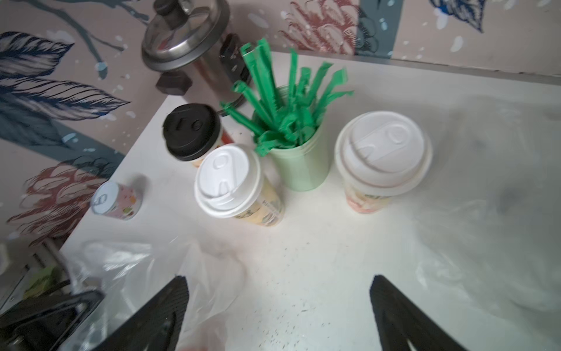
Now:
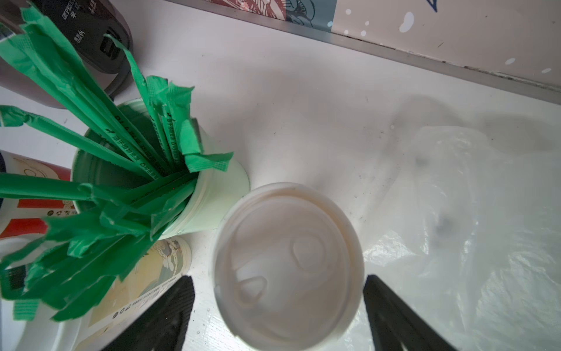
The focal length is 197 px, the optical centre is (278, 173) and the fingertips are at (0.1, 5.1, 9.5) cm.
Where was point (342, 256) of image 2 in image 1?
[419, 138]
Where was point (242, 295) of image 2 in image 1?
[359, 155]
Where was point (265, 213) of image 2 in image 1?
[370, 119]
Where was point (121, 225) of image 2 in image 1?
[301, 108]
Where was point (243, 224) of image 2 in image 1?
[358, 125]
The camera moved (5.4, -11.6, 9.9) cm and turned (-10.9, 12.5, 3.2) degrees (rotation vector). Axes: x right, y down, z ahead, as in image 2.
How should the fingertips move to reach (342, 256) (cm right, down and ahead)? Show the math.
Match in image 1: (419, 138)
Lens distortion: small
Without the rotation = (419, 138) rotated by (10.9, -12.5, -3.2) degrees = (364, 98)
Shift in y = 98 - 256 = -158 px
Pixels from centre = 98 - 173 = -75 px
Depth = (focal length * move down - pixels from centre * move ahead) / shift = (197 * (-11.6) - (-75) * 9.9) / (-158) = (-2285.2 - (-742.5)) / (-158) = -1542.7 / (-158) = 9.8 cm
Right of the camera ≈ 3.2 cm
Down from the camera ≈ 3.9 cm
From the fingertips = (right, down, depth) - fingertips = (3.2, 3.9, 9.8) - (0.1, 5.1, 9.5) = (3.1, -1.2, 0.3) cm
Between the fingers? maybe
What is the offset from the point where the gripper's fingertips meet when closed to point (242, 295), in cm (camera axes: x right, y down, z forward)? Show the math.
Match in image 1: (359, 155)
Lens distortion: small
Without the rotation = (359, 155) rotated by (10.9, -12.5, -3.2) degrees = (312, 115)
Shift in y = 115 - 295 = -180 px
Pixels from centre = 115 - 173 = -58 px
Depth = (focal length * move down - pixels from centre * move ahead) / shift = (197 * (-11.6) - (-58) * 9.9) / (-180) = (-2285.2 - (-574.2)) / (-180) = -1711 / (-180) = 9.5 cm
Right of the camera ≈ -1.8 cm
Down from the camera ≈ 5.5 cm
From the fingertips = (right, down, depth) - fingertips = (-1.8, 5.5, 9.5) - (0.1, 5.1, 9.5) = (-1.9, 0.4, 0.0) cm
Between the fingers? yes
